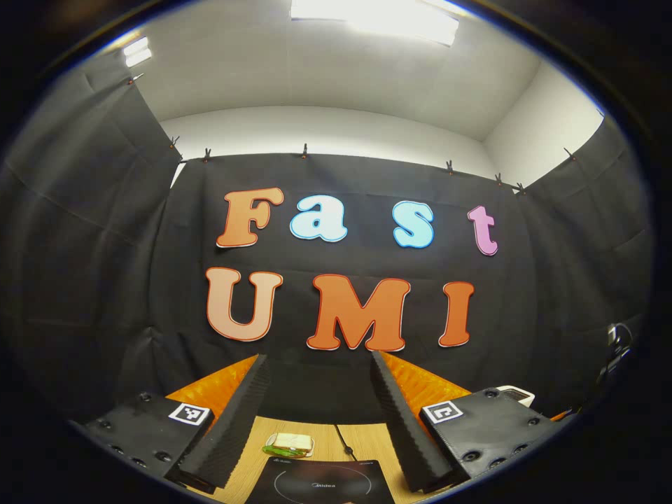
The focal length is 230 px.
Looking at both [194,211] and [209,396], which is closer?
[209,396]

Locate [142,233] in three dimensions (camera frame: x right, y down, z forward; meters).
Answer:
(-0.816, -0.092, 0.685)

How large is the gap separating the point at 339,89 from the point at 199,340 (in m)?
2.551

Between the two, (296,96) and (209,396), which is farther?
(296,96)

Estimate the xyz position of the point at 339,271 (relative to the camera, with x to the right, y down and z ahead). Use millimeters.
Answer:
(12, 82, 802)

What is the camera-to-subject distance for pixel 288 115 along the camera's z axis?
71.67 inches

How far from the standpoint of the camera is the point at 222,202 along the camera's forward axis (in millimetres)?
902

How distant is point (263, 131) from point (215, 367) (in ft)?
6.826

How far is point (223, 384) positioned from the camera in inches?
3.49

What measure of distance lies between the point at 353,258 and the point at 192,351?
30.23 inches

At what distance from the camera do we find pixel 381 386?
104mm

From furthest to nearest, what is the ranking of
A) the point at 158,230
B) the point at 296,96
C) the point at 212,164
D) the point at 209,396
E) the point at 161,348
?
1. the point at 296,96
2. the point at 212,164
3. the point at 158,230
4. the point at 161,348
5. the point at 209,396

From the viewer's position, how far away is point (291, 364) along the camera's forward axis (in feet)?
2.278

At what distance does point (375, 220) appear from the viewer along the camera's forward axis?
2.922 ft

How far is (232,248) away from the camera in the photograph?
0.825m

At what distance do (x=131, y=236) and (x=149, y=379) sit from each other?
0.668 m

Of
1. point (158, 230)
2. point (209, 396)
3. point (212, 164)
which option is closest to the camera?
point (209, 396)

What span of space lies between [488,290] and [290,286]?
0.793 meters

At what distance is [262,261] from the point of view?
808mm

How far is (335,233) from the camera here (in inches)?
33.95

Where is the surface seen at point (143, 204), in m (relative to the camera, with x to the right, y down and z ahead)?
(-0.848, -0.248, 0.697)

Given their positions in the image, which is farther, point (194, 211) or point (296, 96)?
point (296, 96)

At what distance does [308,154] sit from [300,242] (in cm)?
58.0
